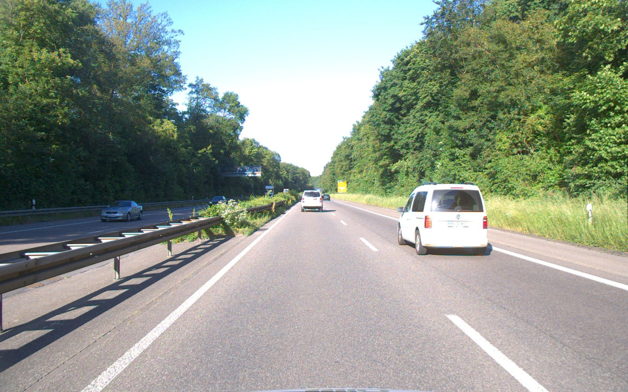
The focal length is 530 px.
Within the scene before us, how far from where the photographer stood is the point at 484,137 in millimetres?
38369

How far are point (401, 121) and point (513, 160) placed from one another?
31.8 metres

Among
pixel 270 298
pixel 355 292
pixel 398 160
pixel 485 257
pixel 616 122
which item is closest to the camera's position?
pixel 270 298

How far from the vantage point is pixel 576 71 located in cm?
3290

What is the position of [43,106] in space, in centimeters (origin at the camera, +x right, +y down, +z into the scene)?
(-1863, -554, 3562)

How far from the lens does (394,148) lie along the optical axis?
69.1 metres

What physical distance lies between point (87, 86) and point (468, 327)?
44.1m

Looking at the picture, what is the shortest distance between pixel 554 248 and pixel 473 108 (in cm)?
2702

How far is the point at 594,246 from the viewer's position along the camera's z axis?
51.9ft

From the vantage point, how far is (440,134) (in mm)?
51288

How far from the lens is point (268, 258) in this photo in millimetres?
12149

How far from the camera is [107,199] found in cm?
4779

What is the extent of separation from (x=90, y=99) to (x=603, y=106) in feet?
119

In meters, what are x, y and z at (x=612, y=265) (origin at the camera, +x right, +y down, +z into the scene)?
(6.51, 1.53, 11.74)

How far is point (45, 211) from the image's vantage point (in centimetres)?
3312

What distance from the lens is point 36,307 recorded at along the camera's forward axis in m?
8.07

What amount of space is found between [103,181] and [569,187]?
38152 mm

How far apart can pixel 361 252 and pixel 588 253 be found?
5.98 metres

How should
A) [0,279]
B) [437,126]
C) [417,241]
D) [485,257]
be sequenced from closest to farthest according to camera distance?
[0,279] → [485,257] → [417,241] → [437,126]

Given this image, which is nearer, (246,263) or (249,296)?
(249,296)

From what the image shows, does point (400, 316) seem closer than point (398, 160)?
Yes

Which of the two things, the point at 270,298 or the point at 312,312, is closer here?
the point at 312,312

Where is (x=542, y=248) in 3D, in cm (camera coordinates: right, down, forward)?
(644, 152, 1522)
